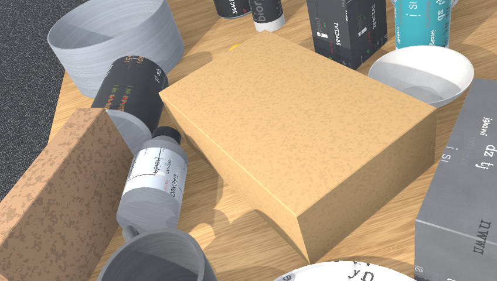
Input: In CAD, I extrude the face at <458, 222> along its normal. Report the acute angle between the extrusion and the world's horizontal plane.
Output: 90 degrees
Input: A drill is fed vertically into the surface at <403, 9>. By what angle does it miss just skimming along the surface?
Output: 0 degrees
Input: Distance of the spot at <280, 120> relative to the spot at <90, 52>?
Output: 300 mm
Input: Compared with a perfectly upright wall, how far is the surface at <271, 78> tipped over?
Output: 90 degrees
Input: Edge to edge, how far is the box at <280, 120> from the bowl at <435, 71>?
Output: 13 mm
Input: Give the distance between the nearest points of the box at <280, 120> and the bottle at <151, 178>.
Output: 5 mm
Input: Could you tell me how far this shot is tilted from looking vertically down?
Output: 49 degrees
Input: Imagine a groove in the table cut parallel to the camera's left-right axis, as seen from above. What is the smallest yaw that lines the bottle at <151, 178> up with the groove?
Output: 89 degrees
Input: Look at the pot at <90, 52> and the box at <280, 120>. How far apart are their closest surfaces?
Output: 133 mm
